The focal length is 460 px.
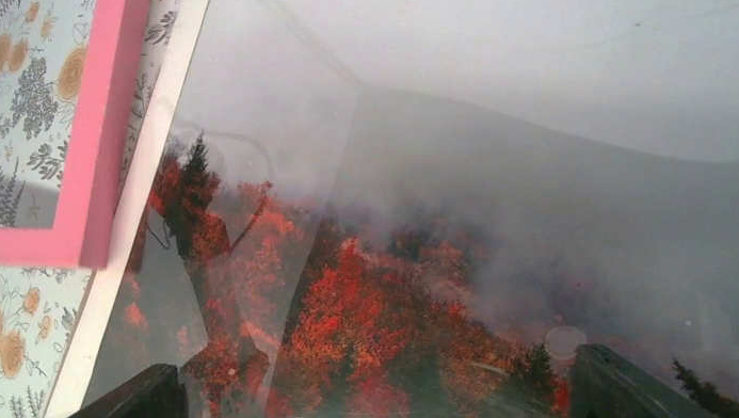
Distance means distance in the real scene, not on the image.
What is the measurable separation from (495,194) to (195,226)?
0.143 meters

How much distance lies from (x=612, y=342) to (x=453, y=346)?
46 mm

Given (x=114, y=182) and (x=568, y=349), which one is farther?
(x=114, y=182)

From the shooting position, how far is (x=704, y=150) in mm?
132

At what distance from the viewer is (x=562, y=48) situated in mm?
156

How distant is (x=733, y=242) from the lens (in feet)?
0.410

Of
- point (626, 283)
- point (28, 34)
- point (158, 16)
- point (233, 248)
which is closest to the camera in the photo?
point (626, 283)

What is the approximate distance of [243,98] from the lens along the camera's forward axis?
22.3 centimetres

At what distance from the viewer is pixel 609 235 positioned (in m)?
0.137

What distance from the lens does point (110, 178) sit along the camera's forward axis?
0.817 ft

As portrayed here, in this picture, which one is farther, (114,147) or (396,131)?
(114,147)

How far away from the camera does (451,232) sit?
159mm

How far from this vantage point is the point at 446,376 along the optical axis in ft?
0.487

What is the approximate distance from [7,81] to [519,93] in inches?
16.78

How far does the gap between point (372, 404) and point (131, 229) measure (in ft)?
0.548

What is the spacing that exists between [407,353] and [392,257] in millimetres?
34

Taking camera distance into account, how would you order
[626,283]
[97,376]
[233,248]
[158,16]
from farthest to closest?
[158,16], [97,376], [233,248], [626,283]

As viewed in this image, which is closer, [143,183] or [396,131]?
[396,131]

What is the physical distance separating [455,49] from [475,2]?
0.019 m

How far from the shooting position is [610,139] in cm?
14.3

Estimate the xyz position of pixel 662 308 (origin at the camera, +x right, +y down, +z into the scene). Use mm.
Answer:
(80, 27, 127)

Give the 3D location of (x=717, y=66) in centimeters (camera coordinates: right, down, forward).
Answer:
(9.8, -4.0, 13.5)

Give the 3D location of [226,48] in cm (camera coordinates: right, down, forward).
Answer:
(-7.5, -8.4, 23.8)
